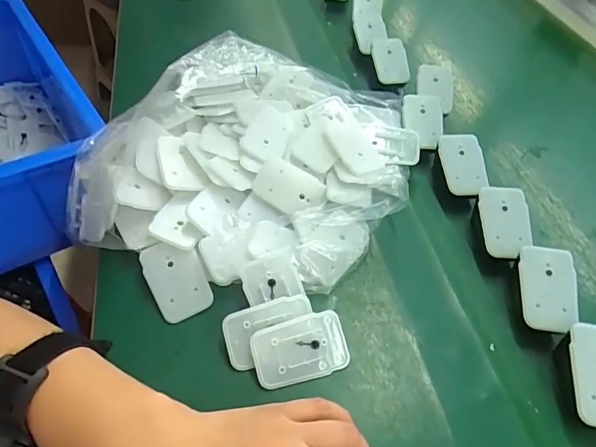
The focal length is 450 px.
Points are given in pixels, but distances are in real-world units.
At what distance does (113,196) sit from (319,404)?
0.239 m

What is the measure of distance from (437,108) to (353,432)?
35.2cm

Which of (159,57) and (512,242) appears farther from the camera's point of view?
(159,57)

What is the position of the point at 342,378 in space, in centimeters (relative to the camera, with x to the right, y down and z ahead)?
(3.3, 11.5, 33.3)

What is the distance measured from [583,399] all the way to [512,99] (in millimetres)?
1280

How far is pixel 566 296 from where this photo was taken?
1.146 feet

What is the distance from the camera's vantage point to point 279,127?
0.442 metres

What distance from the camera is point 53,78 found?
0.558m

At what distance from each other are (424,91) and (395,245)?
0.202 metres

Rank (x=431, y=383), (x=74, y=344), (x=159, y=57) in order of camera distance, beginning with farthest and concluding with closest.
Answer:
(x=159, y=57)
(x=431, y=383)
(x=74, y=344)

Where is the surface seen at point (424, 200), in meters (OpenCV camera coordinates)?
(0.128, -0.023, 0.451)

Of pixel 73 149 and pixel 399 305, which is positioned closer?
pixel 399 305

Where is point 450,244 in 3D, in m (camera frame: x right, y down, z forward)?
(0.143, 0.020, 0.419)

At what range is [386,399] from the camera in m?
0.322

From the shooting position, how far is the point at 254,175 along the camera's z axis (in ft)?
1.357

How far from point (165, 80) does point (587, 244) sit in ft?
1.398

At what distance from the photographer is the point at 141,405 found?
0.832 feet

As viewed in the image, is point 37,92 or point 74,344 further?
point 37,92

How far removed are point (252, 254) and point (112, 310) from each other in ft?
0.424

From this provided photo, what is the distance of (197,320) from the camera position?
35.4 cm

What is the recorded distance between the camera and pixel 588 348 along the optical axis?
31.5 cm

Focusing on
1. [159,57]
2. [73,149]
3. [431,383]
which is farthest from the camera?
[159,57]

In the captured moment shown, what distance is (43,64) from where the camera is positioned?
0.556 meters
